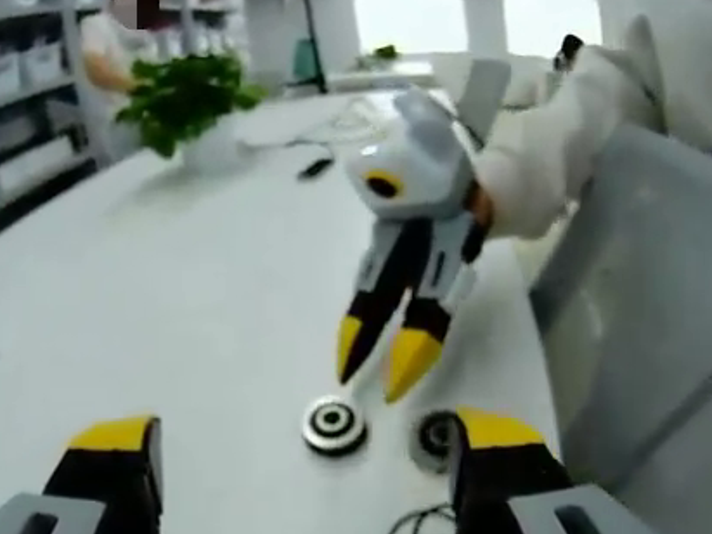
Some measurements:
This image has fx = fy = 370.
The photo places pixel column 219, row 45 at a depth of 342 centimeters.
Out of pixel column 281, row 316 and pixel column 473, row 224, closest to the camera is pixel column 473, row 224.
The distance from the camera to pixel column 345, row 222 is 51 centimeters.
